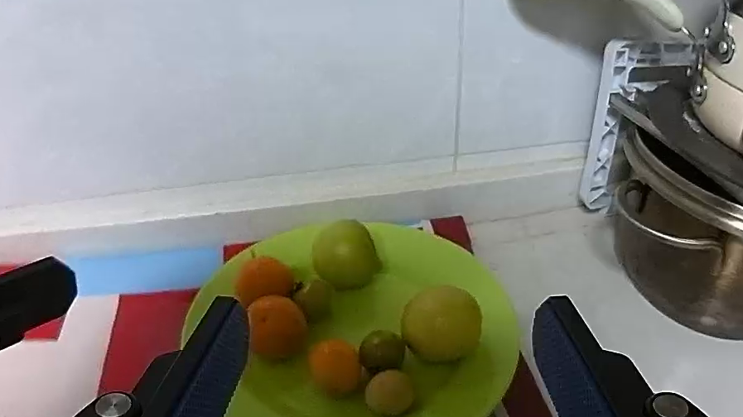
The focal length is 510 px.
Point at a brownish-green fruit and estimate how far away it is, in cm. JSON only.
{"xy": [344, 254], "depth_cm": 35.3}
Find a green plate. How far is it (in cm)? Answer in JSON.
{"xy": [280, 414], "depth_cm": 26.8}
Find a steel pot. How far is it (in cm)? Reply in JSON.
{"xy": [689, 246], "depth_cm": 27.6}
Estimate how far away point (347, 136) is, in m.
0.41
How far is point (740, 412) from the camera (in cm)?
25.2
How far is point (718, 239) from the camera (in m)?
0.28
